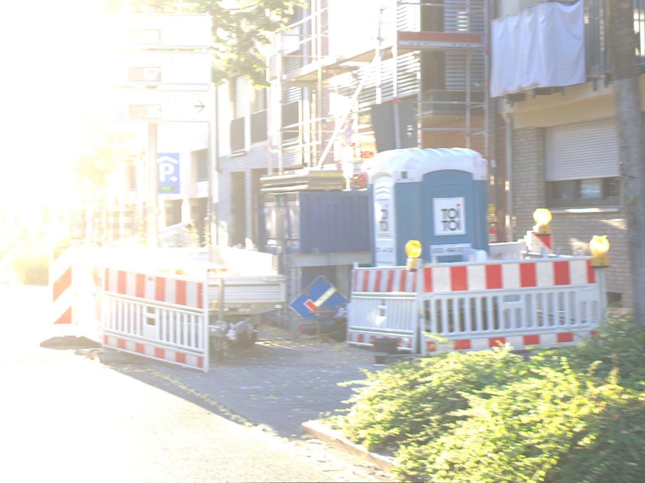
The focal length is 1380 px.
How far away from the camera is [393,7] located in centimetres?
2267

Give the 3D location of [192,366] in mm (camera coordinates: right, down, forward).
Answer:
(-1321, 1270, 14088)

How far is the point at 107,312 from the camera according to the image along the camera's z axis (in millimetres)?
16492

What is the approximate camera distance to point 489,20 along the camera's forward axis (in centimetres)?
2325

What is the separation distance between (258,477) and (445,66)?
1571 centimetres

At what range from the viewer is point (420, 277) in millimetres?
15037

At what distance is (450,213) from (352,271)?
256cm

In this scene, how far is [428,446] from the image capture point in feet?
27.6

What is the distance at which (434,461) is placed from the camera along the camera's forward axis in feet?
26.4

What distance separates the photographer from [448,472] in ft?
25.0

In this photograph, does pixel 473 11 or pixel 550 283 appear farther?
pixel 473 11

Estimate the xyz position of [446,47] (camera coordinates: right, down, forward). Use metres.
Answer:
(2.02, -3.16, 22.60)

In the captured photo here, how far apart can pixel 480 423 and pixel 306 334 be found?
1101 cm

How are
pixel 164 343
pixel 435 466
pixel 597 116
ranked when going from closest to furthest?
1. pixel 435 466
2. pixel 164 343
3. pixel 597 116

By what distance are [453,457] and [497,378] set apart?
28.8 inches

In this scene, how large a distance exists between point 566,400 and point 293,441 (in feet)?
11.2

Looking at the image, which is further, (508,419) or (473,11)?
(473,11)

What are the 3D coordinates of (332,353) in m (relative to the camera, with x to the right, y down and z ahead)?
(0.12, 1.30, 15.97)

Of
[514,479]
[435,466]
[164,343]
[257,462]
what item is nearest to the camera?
[514,479]

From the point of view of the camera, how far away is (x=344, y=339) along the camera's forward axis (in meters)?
17.4

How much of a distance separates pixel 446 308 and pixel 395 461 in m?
5.96

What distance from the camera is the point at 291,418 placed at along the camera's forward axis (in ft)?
35.9

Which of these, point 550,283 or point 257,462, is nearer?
point 257,462
